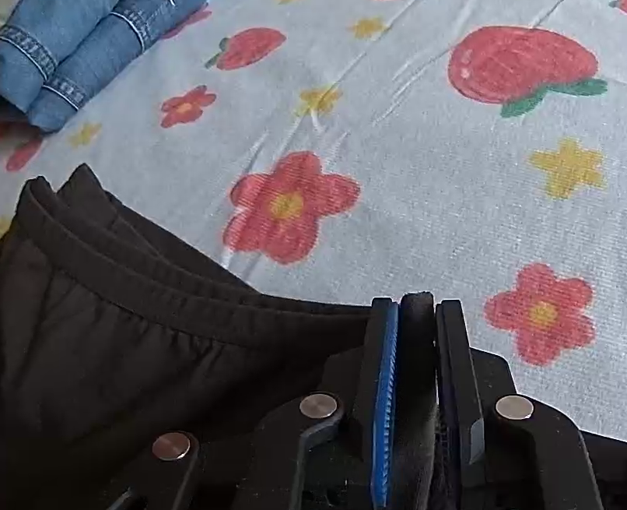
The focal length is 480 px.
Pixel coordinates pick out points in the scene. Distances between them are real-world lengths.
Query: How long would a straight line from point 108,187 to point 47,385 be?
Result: 0.116 m.
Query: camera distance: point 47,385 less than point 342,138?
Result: Yes.
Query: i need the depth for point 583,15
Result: 0.235 m.
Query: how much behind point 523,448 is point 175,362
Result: 0.091 m.
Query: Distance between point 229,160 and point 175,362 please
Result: 0.107 m.
